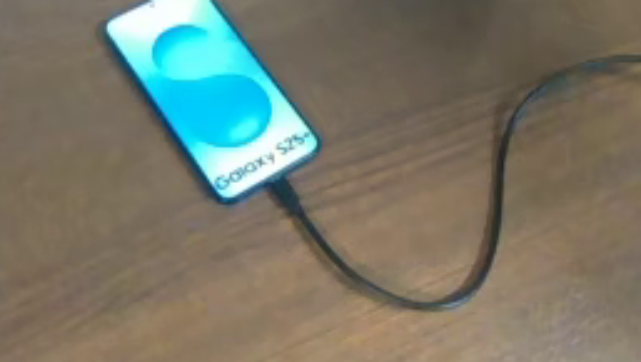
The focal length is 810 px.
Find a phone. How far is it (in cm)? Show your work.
Position in the image: (235, 123)
Opposite edges: (165, 119), (256, 58)
Size in the image = sqrt((256 - 165)^2 + (119 - 58)^2) = 110 px
Actual size: about 7.4 cm
Depth = focal length * actual size / size in the image = 810 * 7.4 / 110 = 54.5 cm
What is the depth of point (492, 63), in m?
0.572
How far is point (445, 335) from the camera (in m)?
0.473
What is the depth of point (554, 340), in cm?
47.8
